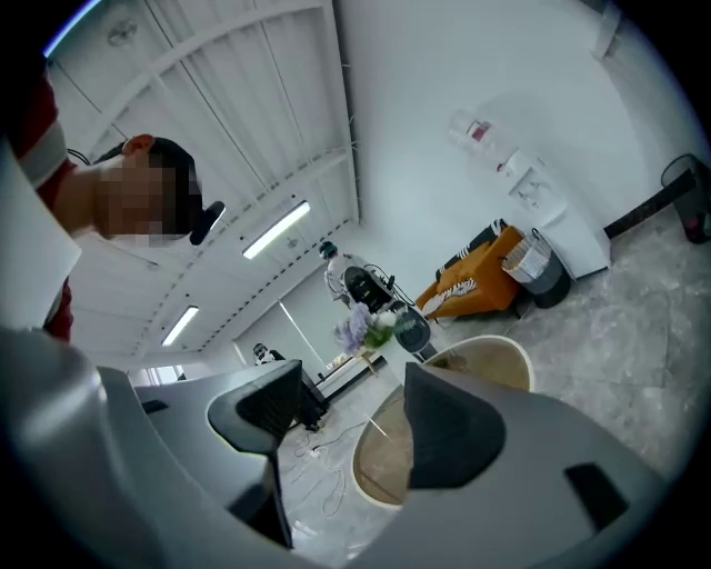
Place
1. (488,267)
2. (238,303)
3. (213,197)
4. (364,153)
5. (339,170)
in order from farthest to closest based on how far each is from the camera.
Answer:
(238,303)
(339,170)
(364,153)
(213,197)
(488,267)

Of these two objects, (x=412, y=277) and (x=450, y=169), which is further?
(x=412, y=277)

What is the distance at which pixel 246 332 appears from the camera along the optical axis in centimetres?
375.2

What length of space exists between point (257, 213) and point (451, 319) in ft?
10.058

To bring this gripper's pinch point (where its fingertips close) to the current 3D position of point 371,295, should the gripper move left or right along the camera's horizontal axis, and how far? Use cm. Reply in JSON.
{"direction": "right", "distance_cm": 14.0}

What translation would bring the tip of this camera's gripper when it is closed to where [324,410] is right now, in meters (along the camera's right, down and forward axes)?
(-0.527, 2.139, 2.393)

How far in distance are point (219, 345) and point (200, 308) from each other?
1639mm

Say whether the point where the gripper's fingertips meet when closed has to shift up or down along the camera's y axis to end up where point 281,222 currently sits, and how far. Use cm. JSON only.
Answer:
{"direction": "up", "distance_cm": 92.3}

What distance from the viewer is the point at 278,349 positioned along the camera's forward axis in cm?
364.8

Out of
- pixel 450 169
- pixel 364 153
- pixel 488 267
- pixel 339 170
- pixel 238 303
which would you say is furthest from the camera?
pixel 238 303

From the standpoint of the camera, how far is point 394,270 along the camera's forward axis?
3.677m

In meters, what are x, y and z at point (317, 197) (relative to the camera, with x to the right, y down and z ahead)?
(-0.671, -1.548, 2.688)

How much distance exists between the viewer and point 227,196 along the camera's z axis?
159.4 centimetres

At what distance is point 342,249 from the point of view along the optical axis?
3.879m

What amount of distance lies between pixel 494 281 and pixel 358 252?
3069 mm

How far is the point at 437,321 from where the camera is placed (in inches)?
103.98

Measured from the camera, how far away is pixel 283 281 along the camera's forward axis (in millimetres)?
3812

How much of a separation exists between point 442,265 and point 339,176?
2309 millimetres

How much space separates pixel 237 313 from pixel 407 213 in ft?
14.348

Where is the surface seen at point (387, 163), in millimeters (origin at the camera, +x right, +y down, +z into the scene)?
(416, -1598, 1890)

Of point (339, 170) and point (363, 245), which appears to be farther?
point (363, 245)

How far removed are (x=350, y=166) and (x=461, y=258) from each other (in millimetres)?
2118

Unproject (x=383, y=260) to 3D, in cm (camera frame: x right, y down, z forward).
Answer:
(64.7, -56.8, 374.5)

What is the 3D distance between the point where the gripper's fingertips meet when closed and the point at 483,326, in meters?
1.778

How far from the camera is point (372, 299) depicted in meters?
1.373

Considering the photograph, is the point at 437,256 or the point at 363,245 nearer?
the point at 437,256

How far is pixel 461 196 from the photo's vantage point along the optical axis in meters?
1.390
